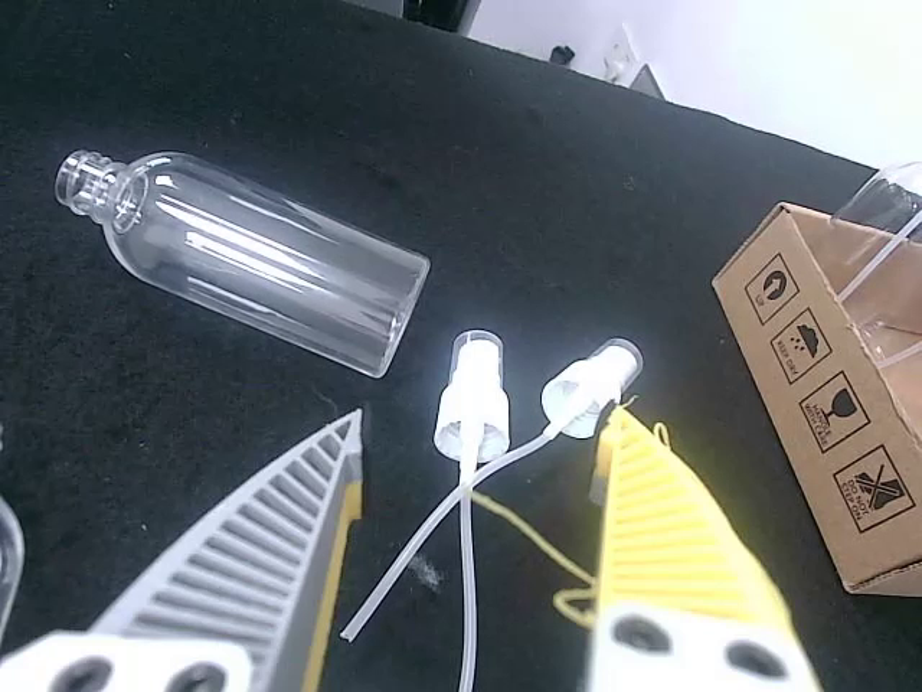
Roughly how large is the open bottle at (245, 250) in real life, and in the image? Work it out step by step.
Real span ≈ 12.2 cm
Opposite edges: (58, 172), (409, 319)
Apparent span = √((409 − 58)² + (319 − 172)²) = 381 px
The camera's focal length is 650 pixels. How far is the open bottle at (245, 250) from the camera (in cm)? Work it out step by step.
Distance = focal length × real span / apparent span = 650 × 12.2 / 381 = 20.8 cm
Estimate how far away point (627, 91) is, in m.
0.437
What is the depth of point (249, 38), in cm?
33.8
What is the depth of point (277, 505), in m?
0.097
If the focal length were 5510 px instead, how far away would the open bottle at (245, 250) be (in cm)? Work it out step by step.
Distance = focal length × real span / apparent span = 5510 × 12.2 / 381 = 176.4 cm
